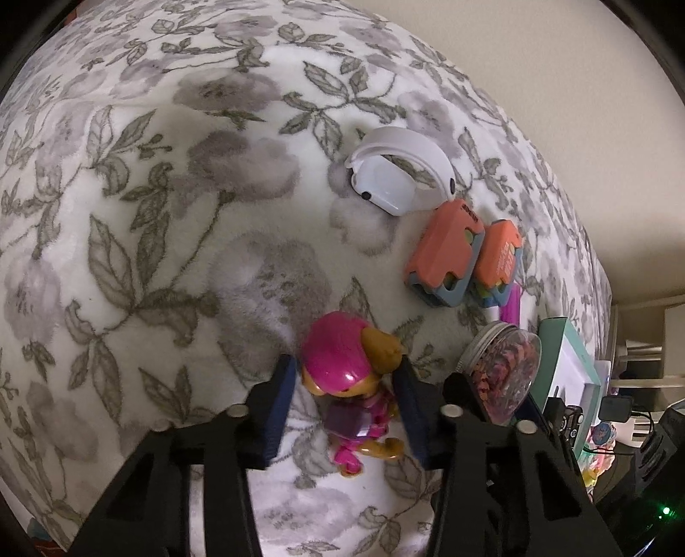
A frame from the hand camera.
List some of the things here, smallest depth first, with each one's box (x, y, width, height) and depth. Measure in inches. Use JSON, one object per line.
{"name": "clear round jar", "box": [456, 321, 86, 104], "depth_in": 4.8}
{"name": "white wristband", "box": [345, 126, 111, 90], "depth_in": 5.7}

